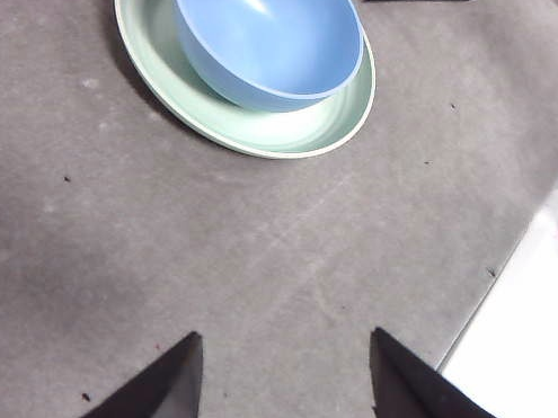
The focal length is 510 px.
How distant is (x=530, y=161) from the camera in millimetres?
506

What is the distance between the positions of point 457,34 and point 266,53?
0.796 feet

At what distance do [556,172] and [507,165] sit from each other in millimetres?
69

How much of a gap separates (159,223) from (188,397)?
0.222 meters

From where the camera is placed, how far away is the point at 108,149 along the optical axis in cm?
32.2

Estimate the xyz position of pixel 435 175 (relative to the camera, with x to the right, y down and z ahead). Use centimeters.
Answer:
(13.6, -2.9, 44.3)

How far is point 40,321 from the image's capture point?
0.271 metres

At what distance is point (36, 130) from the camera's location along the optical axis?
0.308 metres

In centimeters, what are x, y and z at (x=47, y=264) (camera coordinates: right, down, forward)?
(-12.6, 3.0, 28.3)

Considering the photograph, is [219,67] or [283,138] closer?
[219,67]

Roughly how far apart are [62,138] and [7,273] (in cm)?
8.7

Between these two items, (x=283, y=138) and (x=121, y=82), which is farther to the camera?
(x=283, y=138)

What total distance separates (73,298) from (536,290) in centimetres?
37.0

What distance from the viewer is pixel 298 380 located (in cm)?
31.9

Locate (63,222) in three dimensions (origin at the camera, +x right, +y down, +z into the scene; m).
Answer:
(-0.122, 0.008, 0.294)

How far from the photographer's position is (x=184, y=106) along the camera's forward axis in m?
0.346

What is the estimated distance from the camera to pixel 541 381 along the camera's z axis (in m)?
0.403

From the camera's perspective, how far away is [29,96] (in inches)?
12.37

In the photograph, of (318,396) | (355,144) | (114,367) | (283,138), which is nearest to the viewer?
(114,367)

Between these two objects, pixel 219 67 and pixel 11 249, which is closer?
pixel 11 249

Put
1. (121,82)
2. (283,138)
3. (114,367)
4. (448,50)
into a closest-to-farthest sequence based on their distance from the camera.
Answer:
(114,367) < (121,82) < (283,138) < (448,50)

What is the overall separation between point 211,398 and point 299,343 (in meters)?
0.067

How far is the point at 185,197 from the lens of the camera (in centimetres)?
33.3
